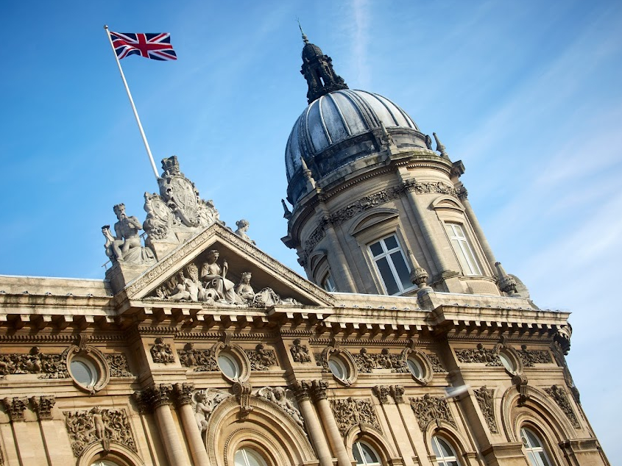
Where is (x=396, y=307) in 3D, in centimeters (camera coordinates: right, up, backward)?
(277, -242, -3234)

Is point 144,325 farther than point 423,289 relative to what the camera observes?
No

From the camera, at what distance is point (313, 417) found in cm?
2724

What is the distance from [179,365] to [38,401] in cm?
407

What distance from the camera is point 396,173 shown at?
40.5 m

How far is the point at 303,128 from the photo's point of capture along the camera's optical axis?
44.4 metres

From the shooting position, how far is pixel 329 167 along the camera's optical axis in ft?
139

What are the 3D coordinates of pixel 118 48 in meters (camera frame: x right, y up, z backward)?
(-5.90, 5.66, -30.37)

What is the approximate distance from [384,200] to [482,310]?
8388 mm

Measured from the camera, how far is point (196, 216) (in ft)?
91.6

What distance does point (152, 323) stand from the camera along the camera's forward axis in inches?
975

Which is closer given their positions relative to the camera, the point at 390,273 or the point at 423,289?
the point at 423,289

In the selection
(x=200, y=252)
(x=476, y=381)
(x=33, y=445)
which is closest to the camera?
(x=33, y=445)

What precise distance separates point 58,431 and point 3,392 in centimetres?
149

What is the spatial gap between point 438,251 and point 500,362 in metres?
6.24

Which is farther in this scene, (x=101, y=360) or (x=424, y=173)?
(x=424, y=173)

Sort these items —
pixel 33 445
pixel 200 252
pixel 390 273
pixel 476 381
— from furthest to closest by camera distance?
pixel 390 273, pixel 476 381, pixel 200 252, pixel 33 445

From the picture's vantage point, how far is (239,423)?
84.9 feet

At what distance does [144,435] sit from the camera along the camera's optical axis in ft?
77.1

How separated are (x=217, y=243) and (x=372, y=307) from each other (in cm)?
579

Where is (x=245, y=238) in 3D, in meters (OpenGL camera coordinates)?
(-1.86, -0.16, -28.27)

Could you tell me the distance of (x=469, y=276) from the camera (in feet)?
128

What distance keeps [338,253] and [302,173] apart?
14.4ft
